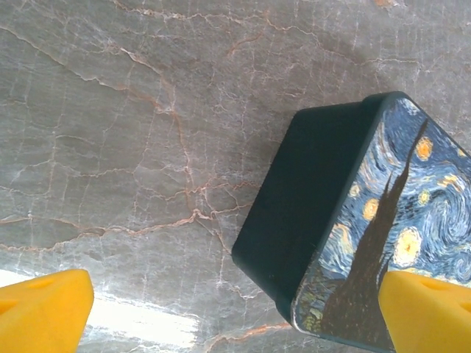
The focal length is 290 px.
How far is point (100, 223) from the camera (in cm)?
16.3
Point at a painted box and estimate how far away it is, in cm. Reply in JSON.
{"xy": [363, 198], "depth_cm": 14.1}
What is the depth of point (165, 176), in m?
0.17
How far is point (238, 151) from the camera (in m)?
0.19
